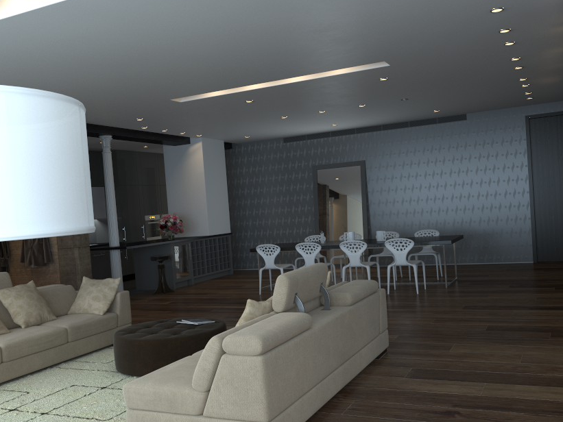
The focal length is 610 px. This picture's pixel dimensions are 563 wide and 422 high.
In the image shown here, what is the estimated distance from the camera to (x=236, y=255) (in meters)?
14.5

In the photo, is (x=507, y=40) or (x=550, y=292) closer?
(x=507, y=40)

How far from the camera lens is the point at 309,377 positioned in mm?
3850

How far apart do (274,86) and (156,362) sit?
4.27 meters

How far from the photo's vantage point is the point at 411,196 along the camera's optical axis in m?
12.8

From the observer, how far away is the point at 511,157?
11940 mm

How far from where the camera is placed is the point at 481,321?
21.9ft

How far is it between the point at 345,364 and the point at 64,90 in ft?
16.0

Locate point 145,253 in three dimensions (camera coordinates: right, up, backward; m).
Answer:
(-2.64, -0.83, -11.73)

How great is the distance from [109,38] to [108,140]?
5.50 m

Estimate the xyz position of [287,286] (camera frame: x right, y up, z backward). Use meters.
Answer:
(0.04, -0.51, -4.07)

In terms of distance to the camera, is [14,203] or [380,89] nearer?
[14,203]

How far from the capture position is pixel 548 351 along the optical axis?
17.3ft

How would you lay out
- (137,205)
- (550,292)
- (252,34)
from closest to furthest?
(252,34) → (550,292) → (137,205)

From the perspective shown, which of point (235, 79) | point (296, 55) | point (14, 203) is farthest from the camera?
point (235, 79)

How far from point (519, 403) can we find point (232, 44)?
3.99 m

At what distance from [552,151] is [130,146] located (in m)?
8.55

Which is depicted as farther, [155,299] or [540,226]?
[540,226]

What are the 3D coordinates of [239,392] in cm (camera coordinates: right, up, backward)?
(-23, -101, -335)

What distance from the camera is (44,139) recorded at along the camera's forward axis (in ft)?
4.95

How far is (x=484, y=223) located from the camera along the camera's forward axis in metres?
12.2

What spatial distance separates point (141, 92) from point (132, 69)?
121 centimetres

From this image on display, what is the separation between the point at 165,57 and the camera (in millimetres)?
6170
